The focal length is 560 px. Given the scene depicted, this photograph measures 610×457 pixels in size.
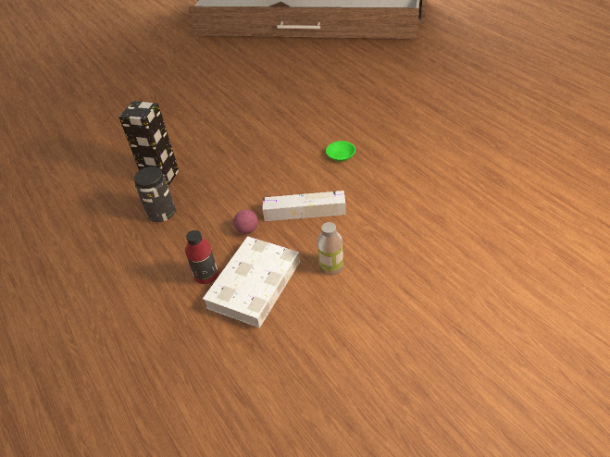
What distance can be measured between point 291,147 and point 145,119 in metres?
0.402

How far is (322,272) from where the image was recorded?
47.46 inches

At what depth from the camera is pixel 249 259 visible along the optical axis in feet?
3.952

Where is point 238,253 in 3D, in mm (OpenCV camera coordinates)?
(-146, 56, 1218)

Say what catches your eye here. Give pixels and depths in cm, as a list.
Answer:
- box (149, 138): 133.5 cm
- bowl (341, 151): 148.8 cm
- bottle (200, 258): 115.2 cm
- ball (245, 221): 126.6 cm

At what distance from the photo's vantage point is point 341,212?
4.323ft

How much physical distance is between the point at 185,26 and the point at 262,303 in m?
1.378

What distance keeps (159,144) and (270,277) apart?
1.549 feet

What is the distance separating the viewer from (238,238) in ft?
4.260

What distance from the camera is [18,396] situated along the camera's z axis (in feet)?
3.462

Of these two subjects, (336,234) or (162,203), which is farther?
(162,203)

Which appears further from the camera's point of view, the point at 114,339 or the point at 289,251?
the point at 289,251

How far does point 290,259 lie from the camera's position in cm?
119.5

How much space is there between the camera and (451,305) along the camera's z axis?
1120 millimetres

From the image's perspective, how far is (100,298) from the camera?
1.206 metres

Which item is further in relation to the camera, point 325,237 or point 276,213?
point 276,213

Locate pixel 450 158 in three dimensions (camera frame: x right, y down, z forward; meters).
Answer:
(0.376, -0.181, 1.437)

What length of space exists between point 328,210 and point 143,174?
17.24 inches
